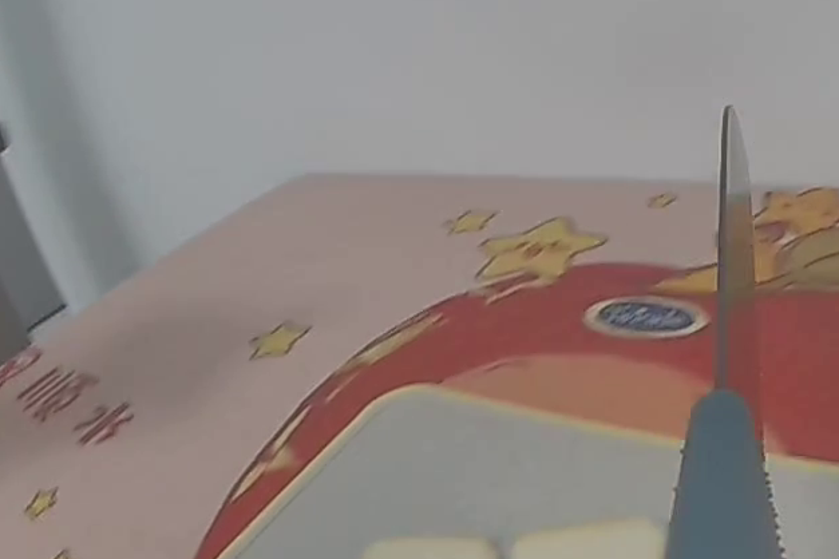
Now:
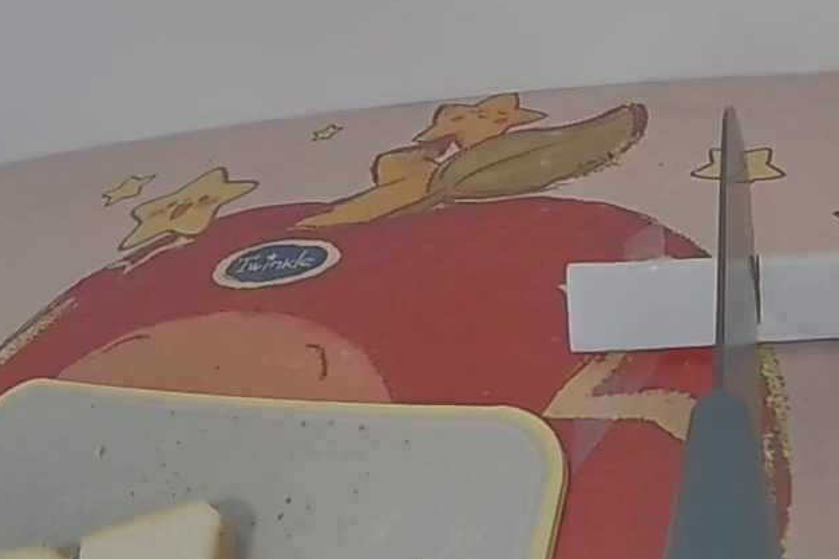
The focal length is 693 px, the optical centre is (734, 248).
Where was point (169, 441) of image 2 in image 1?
[576, 461]
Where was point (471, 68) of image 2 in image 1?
[797, 161]
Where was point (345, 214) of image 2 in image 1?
[701, 282]
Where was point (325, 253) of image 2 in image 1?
[691, 316]
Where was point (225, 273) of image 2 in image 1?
[596, 319]
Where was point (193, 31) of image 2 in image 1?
[540, 91]
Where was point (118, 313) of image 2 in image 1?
[492, 337]
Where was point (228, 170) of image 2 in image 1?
[572, 221]
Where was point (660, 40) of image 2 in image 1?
out of view
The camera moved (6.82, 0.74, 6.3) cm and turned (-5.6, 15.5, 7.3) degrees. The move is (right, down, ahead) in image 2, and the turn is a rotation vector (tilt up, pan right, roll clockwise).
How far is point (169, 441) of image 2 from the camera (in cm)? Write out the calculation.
In image 1: (576, 461)
Lens distortion: too large to triangulate
Estimated depth ≈ 19.4 cm
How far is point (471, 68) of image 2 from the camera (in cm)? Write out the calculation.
In image 1: (797, 161)
Lens distortion: too large to triangulate
Estimated depth ≈ 41.5 cm
